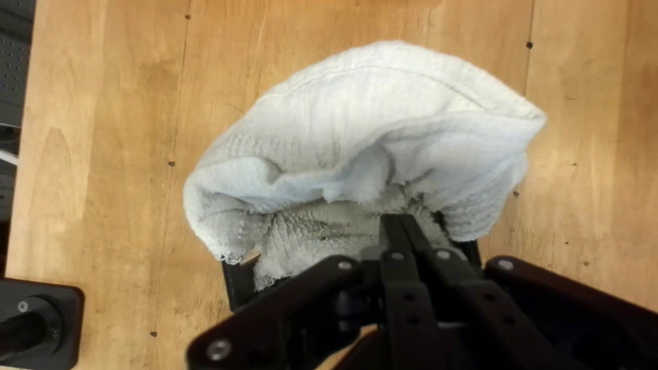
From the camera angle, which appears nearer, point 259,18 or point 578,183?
point 578,183

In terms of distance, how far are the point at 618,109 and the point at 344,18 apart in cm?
24.3

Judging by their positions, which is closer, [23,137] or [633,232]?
[633,232]

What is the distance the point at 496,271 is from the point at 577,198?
25.2 centimetres

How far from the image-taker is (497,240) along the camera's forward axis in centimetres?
31.9

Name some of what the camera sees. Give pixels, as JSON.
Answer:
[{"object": "cream-white towel", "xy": [390, 93]}]

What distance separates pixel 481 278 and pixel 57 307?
0.38 m

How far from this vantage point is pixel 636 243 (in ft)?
1.02

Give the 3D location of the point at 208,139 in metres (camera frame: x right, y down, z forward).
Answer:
(-0.110, -0.043, 0.340)

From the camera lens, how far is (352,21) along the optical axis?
33.3 centimetres

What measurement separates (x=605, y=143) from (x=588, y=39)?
0.290 ft

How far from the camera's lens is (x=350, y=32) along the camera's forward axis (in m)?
0.33

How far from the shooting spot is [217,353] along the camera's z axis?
0.275 ft

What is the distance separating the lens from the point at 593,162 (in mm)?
315

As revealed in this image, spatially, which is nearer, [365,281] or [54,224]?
[365,281]

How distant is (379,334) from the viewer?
92 millimetres

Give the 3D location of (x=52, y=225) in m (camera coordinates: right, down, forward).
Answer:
(-0.257, 0.036, 0.350)

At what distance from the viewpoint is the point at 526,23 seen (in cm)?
32.2
